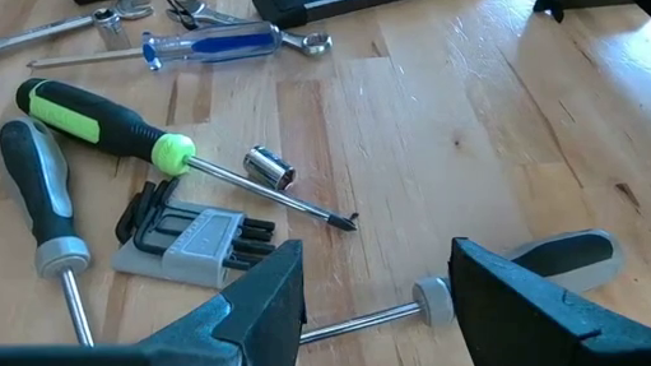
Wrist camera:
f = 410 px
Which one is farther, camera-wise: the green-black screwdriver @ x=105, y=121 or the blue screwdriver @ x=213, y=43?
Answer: The blue screwdriver.
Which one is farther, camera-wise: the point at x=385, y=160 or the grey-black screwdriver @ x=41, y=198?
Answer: The point at x=385, y=160.
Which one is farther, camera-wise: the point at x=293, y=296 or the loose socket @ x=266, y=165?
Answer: The loose socket @ x=266, y=165.
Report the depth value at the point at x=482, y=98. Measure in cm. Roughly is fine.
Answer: 28cm.
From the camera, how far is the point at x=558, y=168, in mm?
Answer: 246mm.
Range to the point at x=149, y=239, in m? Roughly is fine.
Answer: 0.20m.
